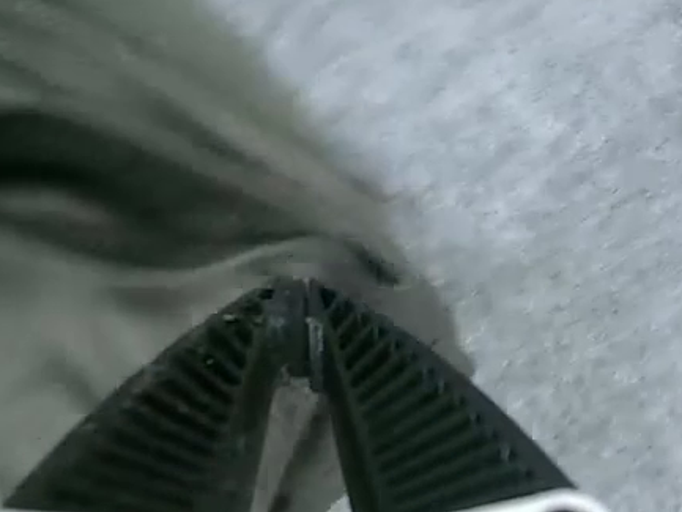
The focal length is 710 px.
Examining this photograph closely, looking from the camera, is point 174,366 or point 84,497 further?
point 174,366

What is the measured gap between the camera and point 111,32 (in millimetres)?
150

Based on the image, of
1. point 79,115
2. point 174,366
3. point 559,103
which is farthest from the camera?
point 559,103

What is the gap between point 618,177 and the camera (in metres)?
0.19

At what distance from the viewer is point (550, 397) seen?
216mm

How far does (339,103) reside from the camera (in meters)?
0.17

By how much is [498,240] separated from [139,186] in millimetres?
94

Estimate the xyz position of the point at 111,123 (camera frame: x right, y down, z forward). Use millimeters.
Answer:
(-49, -28, 154)

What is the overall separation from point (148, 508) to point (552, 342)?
150 millimetres

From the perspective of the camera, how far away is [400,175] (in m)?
0.18

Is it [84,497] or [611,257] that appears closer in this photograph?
[84,497]

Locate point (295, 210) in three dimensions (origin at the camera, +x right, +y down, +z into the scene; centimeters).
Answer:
(-1.1, -1.1, 17.0)

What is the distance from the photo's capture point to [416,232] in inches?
7.35

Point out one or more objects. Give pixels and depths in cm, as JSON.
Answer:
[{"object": "olive shirt", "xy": [54, 213], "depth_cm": 16.0}]

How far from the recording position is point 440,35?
0.17 m

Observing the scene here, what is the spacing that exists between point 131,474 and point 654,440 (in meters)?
0.20

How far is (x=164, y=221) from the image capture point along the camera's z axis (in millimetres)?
165
